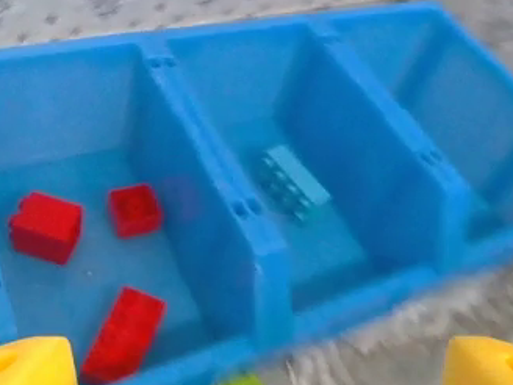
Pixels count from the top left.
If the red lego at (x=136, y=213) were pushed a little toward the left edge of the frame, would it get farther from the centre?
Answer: yes
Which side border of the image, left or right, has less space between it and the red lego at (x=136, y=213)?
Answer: left
